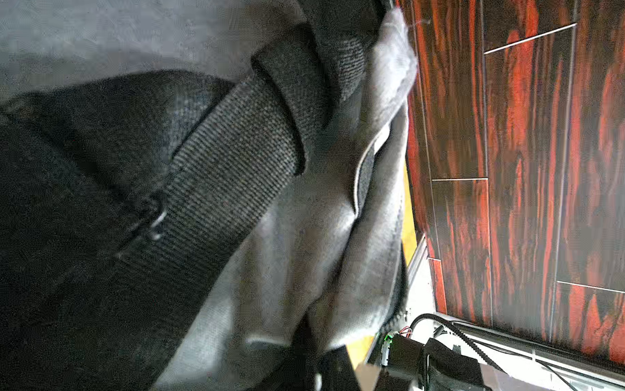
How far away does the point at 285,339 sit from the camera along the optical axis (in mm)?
92

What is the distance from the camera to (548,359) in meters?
0.56

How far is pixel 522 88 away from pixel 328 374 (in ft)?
1.84

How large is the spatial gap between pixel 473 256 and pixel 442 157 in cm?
25.7

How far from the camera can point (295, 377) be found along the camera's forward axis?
0.07m

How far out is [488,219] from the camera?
1.762 ft

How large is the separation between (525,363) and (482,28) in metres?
0.72

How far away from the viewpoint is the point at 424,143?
0.55 metres

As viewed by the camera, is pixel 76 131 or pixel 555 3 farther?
pixel 555 3

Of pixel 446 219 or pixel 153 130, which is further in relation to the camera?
pixel 446 219

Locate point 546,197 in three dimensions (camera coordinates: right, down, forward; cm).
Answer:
(45.6, 0.2, 46.0)

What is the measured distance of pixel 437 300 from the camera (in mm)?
728

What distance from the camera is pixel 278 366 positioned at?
0.07m

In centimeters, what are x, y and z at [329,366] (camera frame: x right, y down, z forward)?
(0.5, 4.7, 6.9)

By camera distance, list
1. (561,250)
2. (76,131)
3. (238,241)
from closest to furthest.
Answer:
1. (76,131)
2. (238,241)
3. (561,250)

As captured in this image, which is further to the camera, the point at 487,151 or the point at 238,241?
the point at 487,151

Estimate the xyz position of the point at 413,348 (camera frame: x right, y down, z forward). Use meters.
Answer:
(0.162, 0.231, 0.381)

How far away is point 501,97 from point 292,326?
0.55 meters

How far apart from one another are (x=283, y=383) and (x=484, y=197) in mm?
605

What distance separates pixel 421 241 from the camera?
634mm

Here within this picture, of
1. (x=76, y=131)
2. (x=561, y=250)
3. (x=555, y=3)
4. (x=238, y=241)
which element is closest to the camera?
(x=76, y=131)

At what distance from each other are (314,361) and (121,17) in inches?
4.40

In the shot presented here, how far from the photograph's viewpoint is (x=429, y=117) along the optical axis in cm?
52.0
